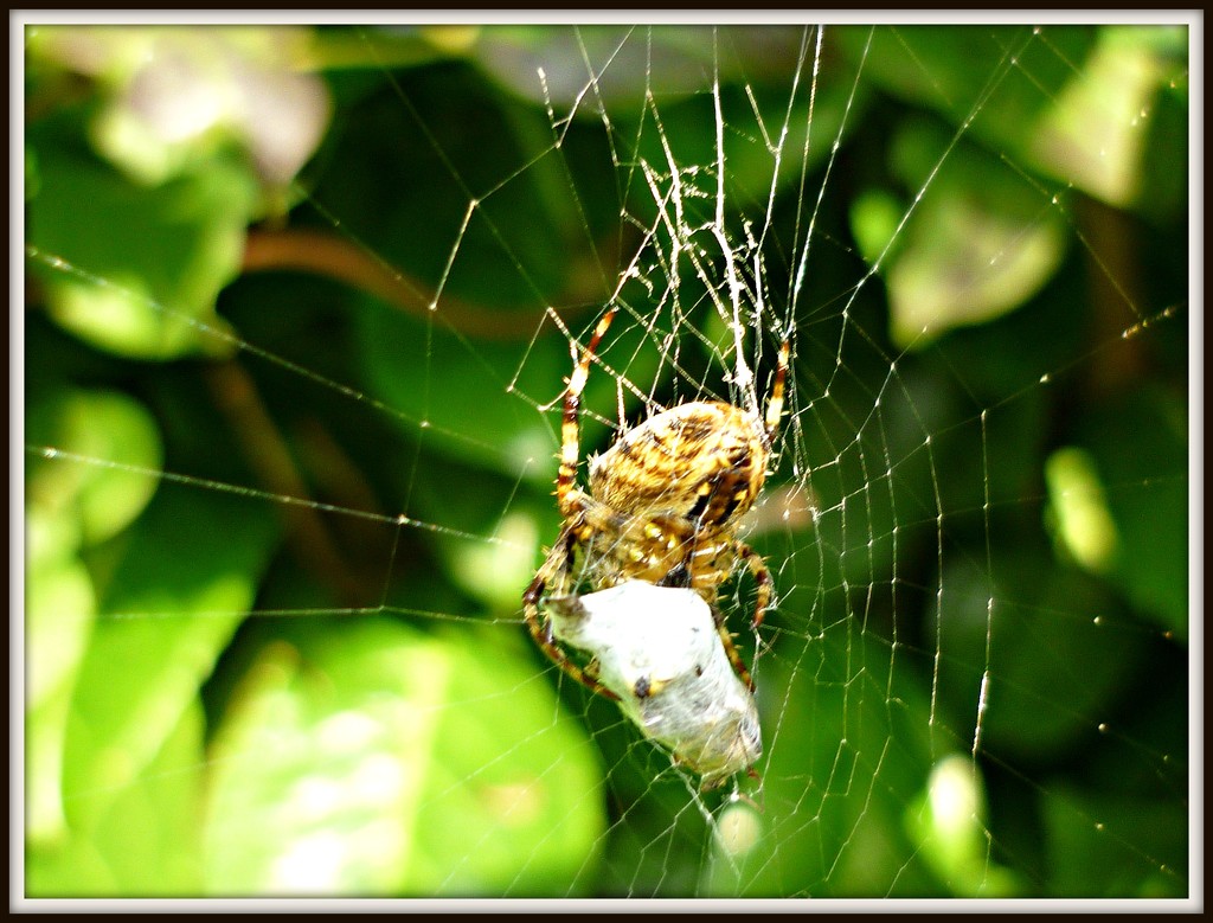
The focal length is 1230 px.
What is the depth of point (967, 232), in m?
0.093
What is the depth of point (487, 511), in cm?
9.1
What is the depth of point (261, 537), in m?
0.089
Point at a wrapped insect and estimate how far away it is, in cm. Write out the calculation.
Pixel: (666, 672)
Edges: (594, 595), (751, 764)
Apparent size = √((751 − 594)² + (764 − 595)²) = 231 px
True size ≈ 1.4 cm
Depth = focal length × true size ÷ apparent size = 1230 × 1.4 ÷ 231 = 7.5 cm
